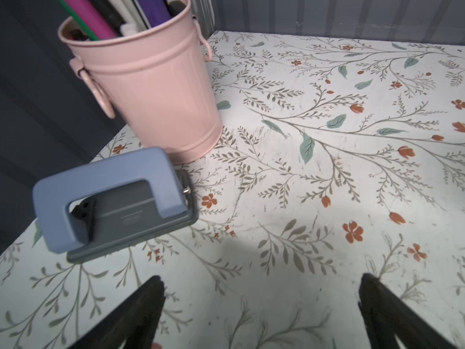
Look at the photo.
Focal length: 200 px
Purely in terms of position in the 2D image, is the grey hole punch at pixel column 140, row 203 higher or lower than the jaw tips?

higher

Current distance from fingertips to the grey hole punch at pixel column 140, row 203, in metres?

0.131 m

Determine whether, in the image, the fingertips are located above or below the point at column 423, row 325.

above

